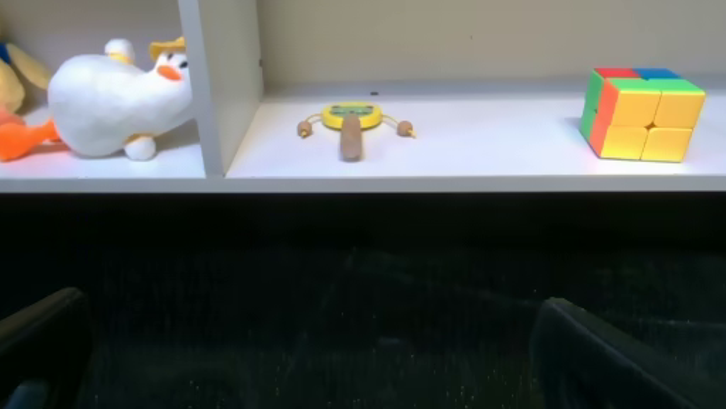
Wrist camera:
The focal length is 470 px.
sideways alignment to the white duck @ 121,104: 139 millimeters to the left.
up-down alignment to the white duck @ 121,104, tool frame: 48 millimeters down.
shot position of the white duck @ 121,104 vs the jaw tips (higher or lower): Higher.
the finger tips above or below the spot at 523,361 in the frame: Above.
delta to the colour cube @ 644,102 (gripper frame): 207 millimeters to the right, 34 millimeters down, 205 millimeters forward.
